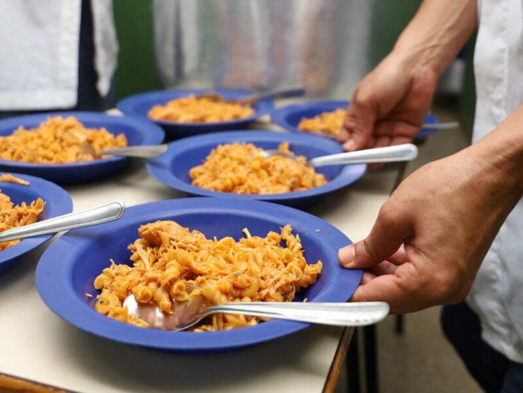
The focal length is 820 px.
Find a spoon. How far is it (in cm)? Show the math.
Pixel: (258, 309)
Opposite edges: (129, 311), (388, 313)
Size in the image = sqrt((388 - 129)**2 + (313 - 311)**2) = 259 px
Physical size ~ 16.7 cm
Depth = focal length * physical size / size in the image = 820 * 16.7 / 259 = 52.9 cm
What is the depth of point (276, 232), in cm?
64.7
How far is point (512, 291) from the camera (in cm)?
74.9
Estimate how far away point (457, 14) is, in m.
0.87
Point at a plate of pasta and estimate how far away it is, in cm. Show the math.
Pixel: (201, 263)
Opposite edges: (36, 281), (360, 271)
Size in the image = sqrt((360 - 36)**2 + (281 - 271)**2) = 324 px
Physical size ~ 23.4 cm
Depth = focal length * physical size / size in the image = 820 * 23.4 / 324 = 59.2 cm
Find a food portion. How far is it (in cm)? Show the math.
Pixel: (204, 272)
Opposite edges: (94, 281), (321, 266)
Size in the image = sqrt((321 - 94)**2 + (281 - 266)**2) = 227 px
Physical size ~ 16.3 cm
Depth = focal length * physical size / size in the image = 820 * 16.3 / 227 = 58.9 cm
